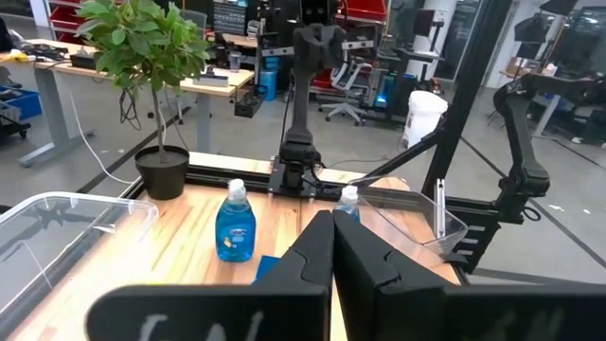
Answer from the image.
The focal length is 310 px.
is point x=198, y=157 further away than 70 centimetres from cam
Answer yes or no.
Yes
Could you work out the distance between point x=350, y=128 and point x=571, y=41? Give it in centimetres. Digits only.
338.7
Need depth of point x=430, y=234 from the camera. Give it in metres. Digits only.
0.734
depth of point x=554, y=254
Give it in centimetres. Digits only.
218.3
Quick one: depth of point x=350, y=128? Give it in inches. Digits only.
158.6
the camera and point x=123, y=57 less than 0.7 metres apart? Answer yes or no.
Yes
